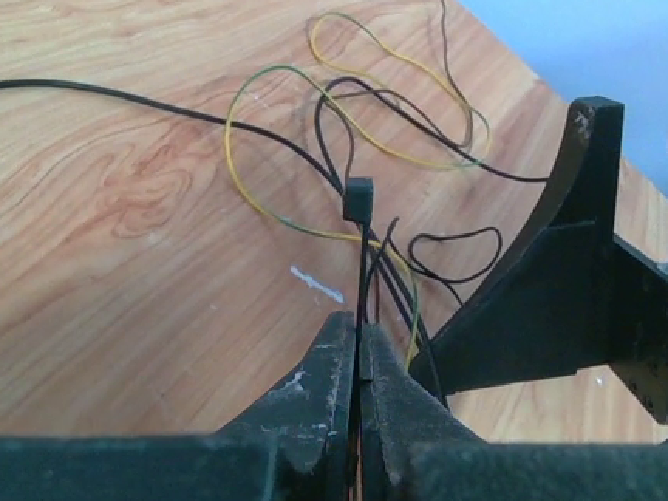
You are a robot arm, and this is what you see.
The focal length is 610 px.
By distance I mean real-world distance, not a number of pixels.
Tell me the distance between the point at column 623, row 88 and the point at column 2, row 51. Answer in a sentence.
The distance is about 0.524 metres.
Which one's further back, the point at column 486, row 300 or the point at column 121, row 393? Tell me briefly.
The point at column 486, row 300, I'd say.
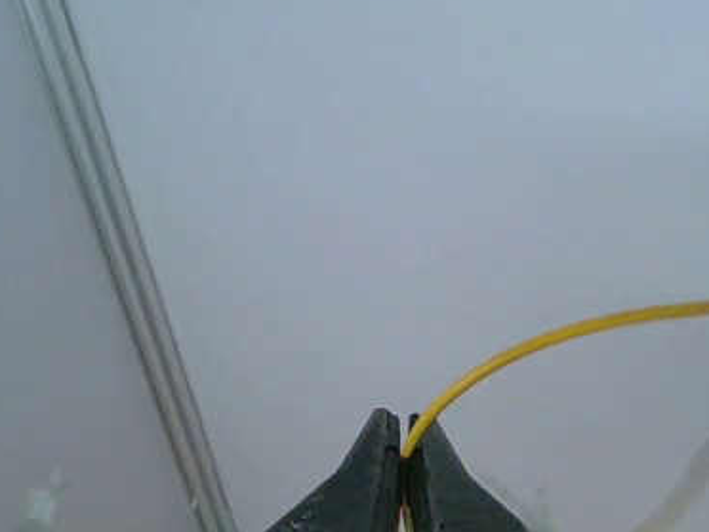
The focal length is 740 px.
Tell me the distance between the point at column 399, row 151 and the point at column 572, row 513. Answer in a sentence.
The distance is about 0.297 metres.
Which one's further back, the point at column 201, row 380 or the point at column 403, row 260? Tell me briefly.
The point at column 201, row 380, I'd say.
